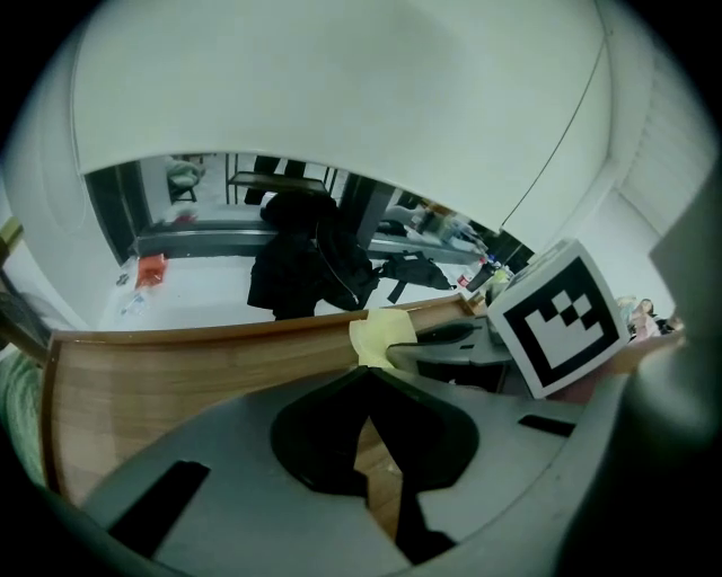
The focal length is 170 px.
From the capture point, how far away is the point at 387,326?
0.18 meters

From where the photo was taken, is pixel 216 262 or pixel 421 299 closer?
pixel 216 262

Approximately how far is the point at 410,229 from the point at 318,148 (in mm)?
1005

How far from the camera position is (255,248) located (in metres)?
0.53

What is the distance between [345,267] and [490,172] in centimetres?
65.9

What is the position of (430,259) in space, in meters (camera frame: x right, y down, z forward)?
(0.350, -0.136, 0.862)

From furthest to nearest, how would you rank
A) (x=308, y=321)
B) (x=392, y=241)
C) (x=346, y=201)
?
(x=392, y=241)
(x=346, y=201)
(x=308, y=321)

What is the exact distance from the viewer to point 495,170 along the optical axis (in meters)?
0.49

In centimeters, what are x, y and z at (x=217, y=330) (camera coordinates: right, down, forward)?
(-13.9, 4.3, 12.9)

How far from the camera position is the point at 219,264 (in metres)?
0.47

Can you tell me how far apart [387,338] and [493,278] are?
3.627 ft

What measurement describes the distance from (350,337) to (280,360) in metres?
0.08

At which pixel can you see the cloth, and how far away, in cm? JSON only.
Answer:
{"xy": [381, 335], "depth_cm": 18.3}

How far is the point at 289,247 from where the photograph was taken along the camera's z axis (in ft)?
1.50

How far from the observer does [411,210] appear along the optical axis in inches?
47.99

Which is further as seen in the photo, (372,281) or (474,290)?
(474,290)

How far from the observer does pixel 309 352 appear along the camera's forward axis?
15.7 centimetres

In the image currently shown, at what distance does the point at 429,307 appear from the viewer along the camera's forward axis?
0.26 meters
